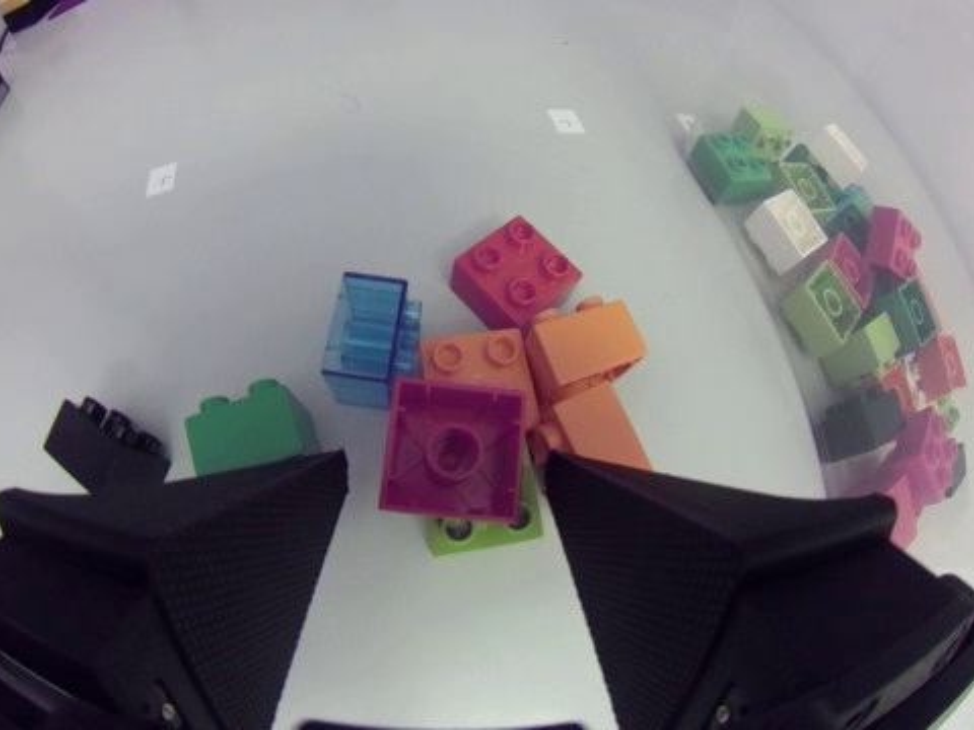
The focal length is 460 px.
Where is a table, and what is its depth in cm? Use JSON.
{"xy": [329, 122], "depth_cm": 19.5}
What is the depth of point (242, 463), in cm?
10.7
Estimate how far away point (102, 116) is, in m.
0.20
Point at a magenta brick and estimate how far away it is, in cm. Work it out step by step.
Pixel: (453, 447)
Edges: (448, 518), (460, 381)
Size in the image = √((460 − 448)² + (518 − 381)²) = 138 px
True size ≈ 3.2 cm
Depth = focal length × true size / size in the image = 460 × 3.2 / 138 = 10.7 cm
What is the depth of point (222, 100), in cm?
19.9
